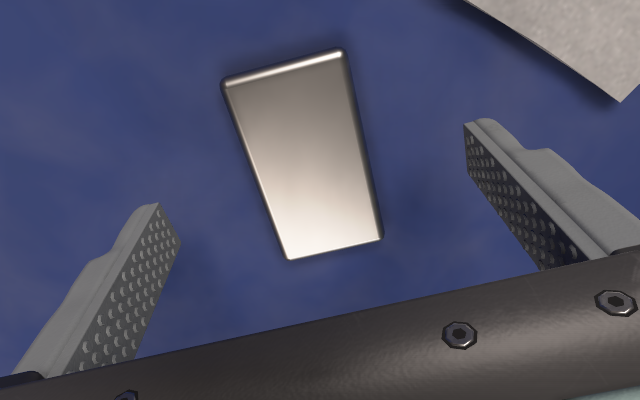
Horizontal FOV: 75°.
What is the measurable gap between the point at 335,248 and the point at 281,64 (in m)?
0.086

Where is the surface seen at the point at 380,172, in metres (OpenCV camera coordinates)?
(0.027, -0.012, 0.184)

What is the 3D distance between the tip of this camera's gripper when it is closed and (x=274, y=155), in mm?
26

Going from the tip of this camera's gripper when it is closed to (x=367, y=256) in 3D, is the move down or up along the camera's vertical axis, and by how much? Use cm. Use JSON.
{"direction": "down", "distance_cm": 3.3}

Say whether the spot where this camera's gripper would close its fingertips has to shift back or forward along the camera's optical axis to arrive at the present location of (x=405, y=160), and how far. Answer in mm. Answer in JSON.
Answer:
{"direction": "forward", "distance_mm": 29}

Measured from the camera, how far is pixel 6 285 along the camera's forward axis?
0.206 m

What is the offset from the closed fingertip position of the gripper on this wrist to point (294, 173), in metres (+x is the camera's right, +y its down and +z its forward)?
(-0.008, -0.006, 0.021)

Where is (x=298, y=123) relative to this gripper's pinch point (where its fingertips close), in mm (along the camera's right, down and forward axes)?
(-6, -25, 10)

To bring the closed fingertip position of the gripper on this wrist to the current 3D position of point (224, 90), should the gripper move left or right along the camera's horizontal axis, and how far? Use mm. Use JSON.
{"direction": "left", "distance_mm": 33}

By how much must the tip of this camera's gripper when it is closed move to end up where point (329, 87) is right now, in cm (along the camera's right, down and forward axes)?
(0.6, -3.7, 0.3)

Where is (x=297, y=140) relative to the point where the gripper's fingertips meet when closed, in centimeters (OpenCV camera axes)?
(-0.6, -1.9, 1.3)

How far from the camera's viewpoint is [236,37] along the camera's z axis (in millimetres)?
153

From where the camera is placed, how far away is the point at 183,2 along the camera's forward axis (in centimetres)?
14.6

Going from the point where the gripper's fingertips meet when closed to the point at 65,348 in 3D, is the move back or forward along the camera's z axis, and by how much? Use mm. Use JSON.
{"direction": "back", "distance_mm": 55}

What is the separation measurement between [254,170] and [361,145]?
0.045 metres

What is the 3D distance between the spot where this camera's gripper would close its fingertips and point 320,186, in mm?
24

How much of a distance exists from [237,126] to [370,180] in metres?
0.059

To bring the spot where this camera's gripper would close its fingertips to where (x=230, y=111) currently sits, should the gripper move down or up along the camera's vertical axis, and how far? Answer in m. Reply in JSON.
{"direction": "up", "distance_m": 0.029}

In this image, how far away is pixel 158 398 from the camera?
62 mm

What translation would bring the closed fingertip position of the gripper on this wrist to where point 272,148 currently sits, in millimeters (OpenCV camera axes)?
(-16, -16, 14)
